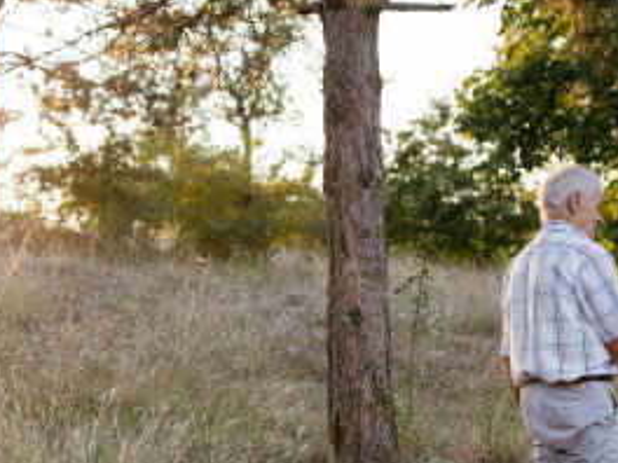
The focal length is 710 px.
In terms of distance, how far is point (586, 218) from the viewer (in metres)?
2.80

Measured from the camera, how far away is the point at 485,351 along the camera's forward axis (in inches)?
326

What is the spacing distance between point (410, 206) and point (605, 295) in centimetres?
1662

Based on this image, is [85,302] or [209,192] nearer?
[85,302]

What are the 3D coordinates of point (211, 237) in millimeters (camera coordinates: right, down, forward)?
(-2027, 172, 15280)

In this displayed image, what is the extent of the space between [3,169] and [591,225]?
14314 mm

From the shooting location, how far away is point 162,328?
7.62 metres

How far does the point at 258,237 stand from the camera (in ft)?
50.2

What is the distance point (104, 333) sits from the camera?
283 inches

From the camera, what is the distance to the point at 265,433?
469cm

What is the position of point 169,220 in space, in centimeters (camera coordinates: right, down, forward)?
(-291, -17, 1536)

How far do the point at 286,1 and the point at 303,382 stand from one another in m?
3.28

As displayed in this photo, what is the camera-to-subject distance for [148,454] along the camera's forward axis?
375 cm

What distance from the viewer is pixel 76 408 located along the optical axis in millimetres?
5092

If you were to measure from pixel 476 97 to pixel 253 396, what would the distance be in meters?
8.94

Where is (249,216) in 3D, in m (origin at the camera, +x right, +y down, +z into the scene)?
(-1.23, -0.28, 15.24)

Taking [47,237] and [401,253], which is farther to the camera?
[401,253]

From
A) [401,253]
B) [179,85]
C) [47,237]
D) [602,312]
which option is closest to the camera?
[602,312]

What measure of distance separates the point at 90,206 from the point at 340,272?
11655mm

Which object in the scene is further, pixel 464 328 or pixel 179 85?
pixel 464 328

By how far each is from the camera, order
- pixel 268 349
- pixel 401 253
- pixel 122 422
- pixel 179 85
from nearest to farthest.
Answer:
pixel 122 422 → pixel 179 85 → pixel 268 349 → pixel 401 253

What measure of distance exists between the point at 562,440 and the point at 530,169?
10.4 m

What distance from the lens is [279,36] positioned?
595cm
